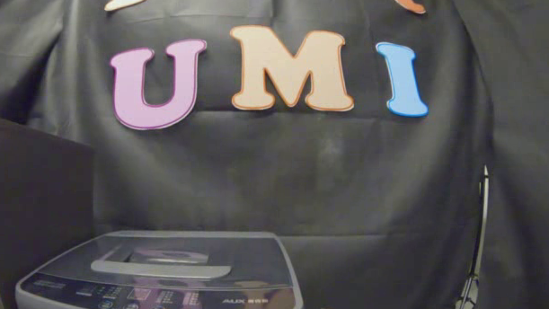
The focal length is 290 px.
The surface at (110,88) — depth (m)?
Around 0.799 m
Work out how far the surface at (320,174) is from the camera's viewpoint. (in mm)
Around 783 mm
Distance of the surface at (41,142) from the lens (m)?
Around 0.350 m
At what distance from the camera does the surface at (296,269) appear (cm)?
Around 73.4 cm
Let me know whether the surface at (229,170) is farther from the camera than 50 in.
No
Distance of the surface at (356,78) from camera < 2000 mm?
Yes
